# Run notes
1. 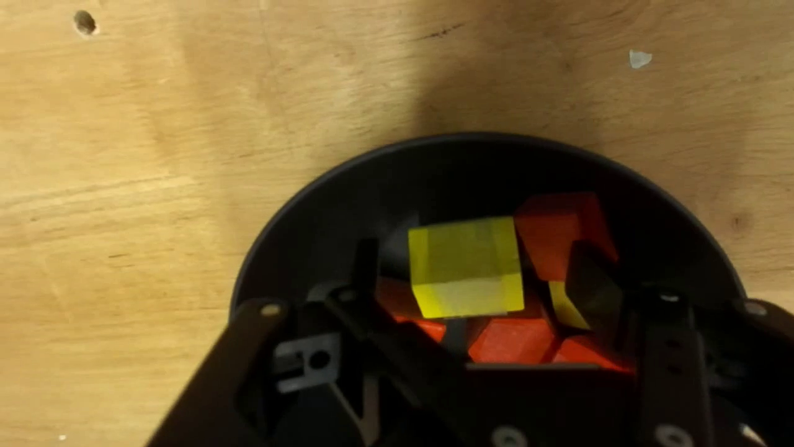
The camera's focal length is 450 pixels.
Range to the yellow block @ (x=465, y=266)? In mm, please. 153
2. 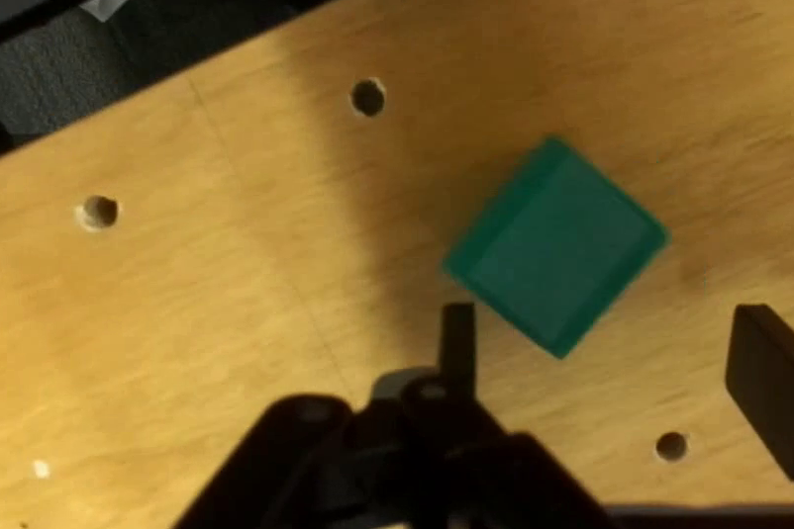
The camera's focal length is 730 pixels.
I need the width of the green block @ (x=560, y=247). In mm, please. 40
